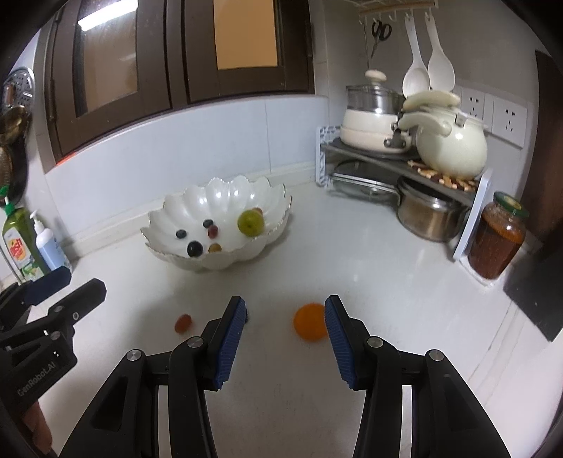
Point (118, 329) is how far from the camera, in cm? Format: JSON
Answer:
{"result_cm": 23.8}
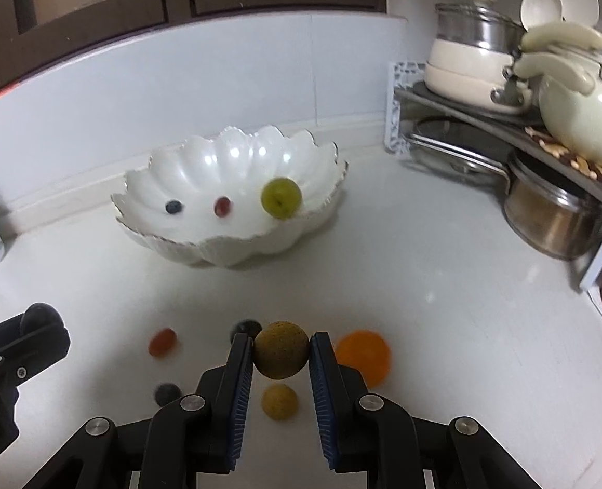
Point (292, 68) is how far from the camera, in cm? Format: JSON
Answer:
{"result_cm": 45.4}
